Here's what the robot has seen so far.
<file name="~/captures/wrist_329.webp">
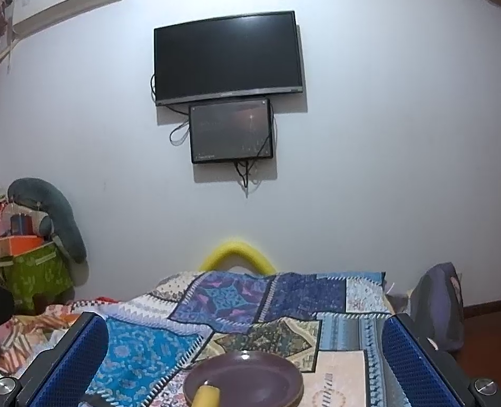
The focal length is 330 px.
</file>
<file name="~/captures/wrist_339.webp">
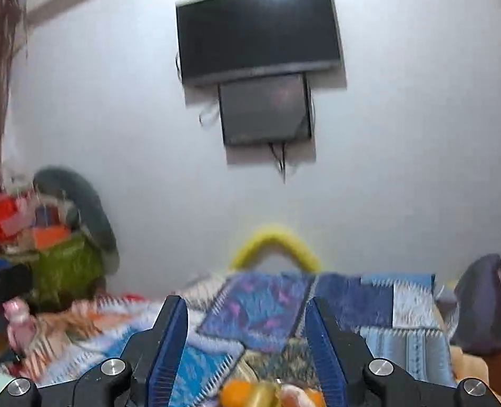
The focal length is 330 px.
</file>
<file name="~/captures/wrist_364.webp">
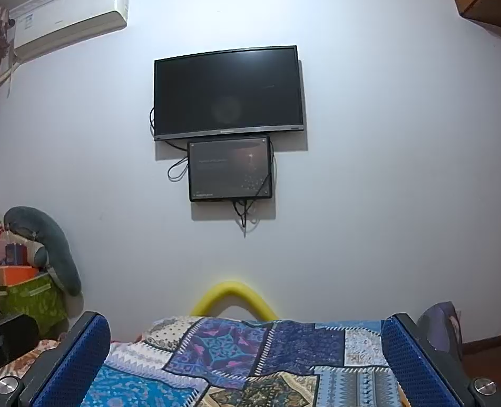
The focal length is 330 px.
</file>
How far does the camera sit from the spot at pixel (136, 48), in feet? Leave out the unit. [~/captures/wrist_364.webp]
5.3

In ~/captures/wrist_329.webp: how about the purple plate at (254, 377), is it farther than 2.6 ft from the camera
No

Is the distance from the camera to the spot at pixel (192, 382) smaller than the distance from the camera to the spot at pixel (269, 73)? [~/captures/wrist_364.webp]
Yes

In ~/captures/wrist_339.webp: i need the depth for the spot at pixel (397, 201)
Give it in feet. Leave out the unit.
4.6

